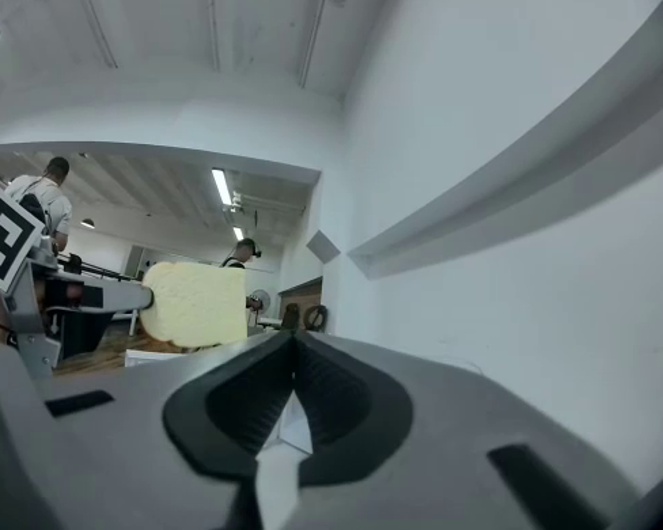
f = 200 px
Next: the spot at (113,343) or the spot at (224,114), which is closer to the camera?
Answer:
spot at (224,114)
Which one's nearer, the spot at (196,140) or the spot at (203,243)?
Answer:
spot at (196,140)
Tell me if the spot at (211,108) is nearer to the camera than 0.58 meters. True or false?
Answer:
False.
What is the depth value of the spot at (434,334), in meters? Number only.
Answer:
0.76
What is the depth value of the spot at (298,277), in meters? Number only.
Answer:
3.06
